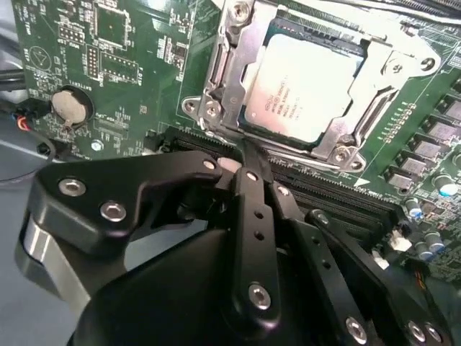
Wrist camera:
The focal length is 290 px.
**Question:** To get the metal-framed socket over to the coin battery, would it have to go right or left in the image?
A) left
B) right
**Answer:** A)

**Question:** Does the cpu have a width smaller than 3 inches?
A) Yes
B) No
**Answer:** A)

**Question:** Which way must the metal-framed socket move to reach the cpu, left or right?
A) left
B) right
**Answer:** B)

